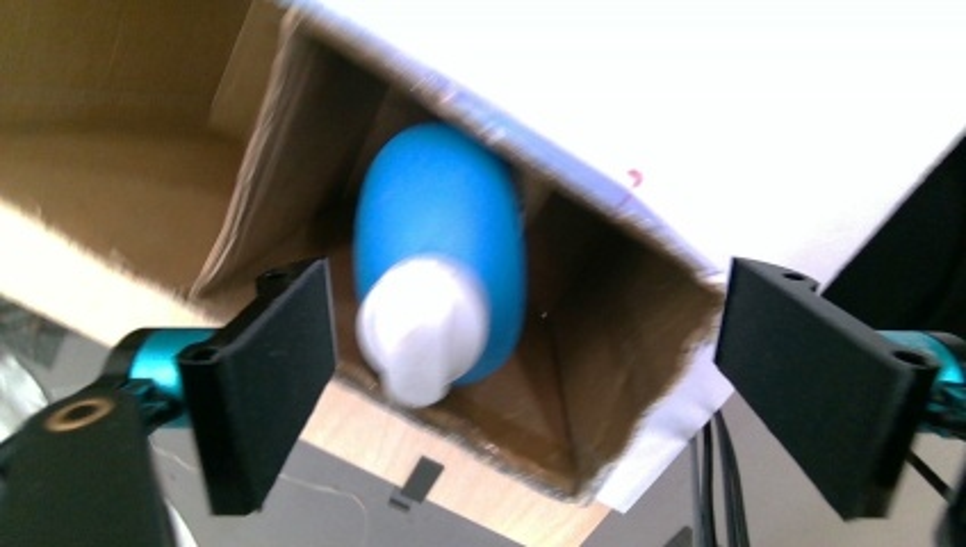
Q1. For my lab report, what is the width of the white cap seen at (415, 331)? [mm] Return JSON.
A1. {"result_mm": 34}

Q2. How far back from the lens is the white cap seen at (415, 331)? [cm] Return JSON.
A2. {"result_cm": 11.7}

